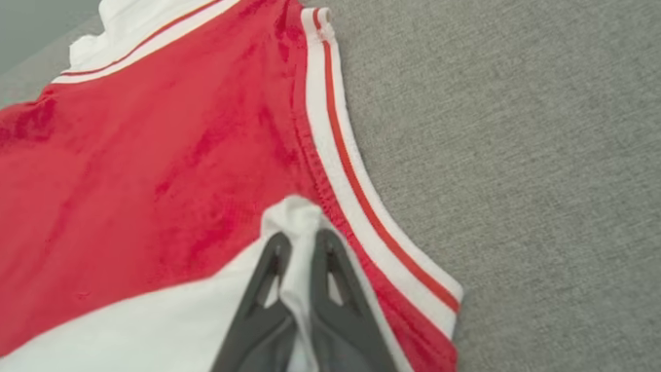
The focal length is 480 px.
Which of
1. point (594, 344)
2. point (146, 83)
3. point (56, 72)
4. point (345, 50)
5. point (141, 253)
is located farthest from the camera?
point (56, 72)

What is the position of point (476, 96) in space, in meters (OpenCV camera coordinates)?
(0.056, -0.034, 0.192)

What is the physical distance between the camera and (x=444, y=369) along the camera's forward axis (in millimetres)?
145

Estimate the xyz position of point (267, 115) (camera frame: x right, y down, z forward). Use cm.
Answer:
(-2.9, -3.2, 21.8)

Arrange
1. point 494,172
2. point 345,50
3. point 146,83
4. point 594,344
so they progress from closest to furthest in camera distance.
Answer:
1. point 594,344
2. point 494,172
3. point 345,50
4. point 146,83

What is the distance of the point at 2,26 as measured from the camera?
0.710 meters

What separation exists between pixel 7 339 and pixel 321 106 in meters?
0.182

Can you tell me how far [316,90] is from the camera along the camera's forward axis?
0.696ft

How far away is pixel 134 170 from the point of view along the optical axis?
23.2 cm

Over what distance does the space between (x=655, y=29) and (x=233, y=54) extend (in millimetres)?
180

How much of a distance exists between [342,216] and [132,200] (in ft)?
0.358

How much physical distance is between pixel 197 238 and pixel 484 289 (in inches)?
4.47

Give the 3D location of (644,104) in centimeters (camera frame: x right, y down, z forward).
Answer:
(10.4, -2.7, 16.9)

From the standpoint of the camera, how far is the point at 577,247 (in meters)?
0.153

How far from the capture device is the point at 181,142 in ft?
0.750

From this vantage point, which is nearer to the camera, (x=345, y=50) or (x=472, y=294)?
(x=472, y=294)

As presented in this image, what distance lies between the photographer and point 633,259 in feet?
0.483

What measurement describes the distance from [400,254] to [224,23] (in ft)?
0.563

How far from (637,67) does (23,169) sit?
311mm

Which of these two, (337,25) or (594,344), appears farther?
(337,25)

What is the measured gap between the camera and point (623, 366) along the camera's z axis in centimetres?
13.6

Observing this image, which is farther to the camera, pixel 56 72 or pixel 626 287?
pixel 56 72

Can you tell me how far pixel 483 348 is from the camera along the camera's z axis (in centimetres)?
14.8
